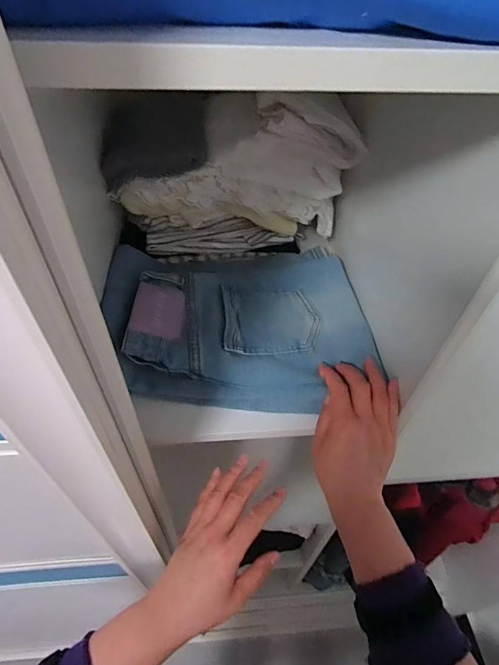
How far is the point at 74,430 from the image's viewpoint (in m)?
0.232

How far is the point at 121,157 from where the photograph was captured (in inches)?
21.41

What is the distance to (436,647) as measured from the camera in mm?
344

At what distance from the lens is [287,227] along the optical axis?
0.592m

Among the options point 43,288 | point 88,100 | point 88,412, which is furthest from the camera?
point 88,100

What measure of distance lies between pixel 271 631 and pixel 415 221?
1.312m

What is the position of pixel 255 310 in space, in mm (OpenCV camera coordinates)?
(7, -29, 519)

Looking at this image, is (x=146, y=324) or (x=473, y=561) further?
(x=473, y=561)

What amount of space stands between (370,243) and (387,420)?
0.254 m

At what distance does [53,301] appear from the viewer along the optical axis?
0.176 metres

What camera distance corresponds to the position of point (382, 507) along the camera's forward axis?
0.393 meters

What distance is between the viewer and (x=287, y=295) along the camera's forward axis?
0.551m

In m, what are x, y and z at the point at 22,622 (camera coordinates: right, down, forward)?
(-0.716, 0.916, 1.263)

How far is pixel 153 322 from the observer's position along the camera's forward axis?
47.2cm

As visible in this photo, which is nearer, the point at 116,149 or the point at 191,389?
the point at 191,389

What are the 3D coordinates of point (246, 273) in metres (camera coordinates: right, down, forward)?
(-0.004, -0.085, 0.579)

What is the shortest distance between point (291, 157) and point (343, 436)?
1.129ft

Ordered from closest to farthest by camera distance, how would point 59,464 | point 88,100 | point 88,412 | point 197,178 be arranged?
point 88,412 → point 59,464 → point 88,100 → point 197,178

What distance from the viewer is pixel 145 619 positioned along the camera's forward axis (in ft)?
1.160

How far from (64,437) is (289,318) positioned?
1.101 ft

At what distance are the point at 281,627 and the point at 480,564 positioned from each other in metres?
0.623

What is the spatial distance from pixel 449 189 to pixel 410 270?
98 millimetres

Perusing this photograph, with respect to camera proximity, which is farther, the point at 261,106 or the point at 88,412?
the point at 261,106
